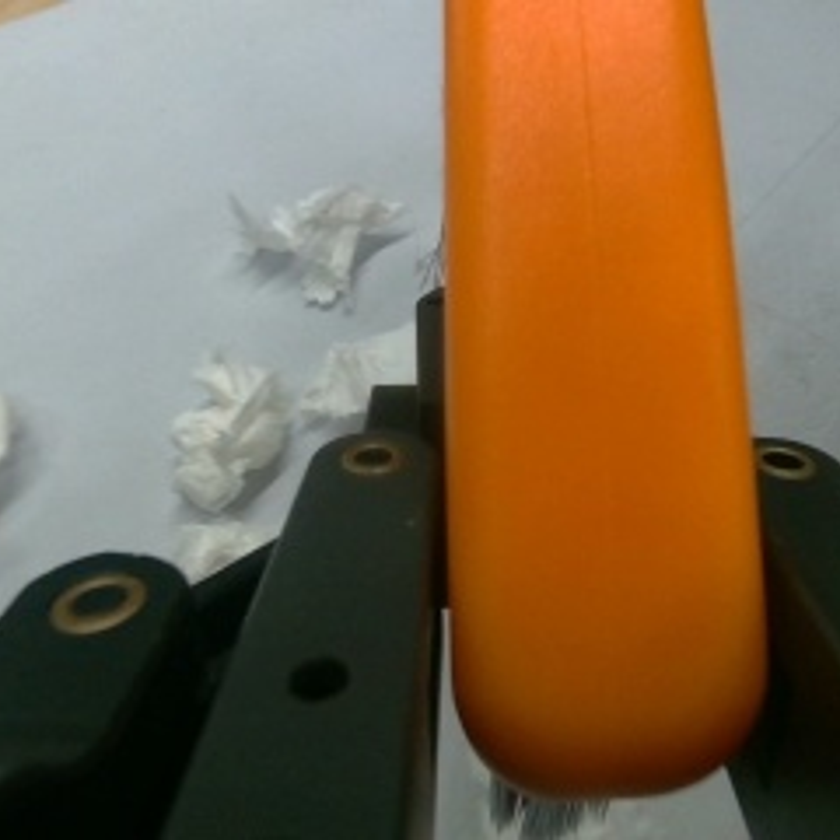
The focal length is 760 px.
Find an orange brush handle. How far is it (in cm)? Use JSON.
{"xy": [610, 624], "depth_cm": 6.8}
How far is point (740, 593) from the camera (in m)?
0.07
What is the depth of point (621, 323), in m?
0.07
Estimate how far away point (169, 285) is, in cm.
23.4
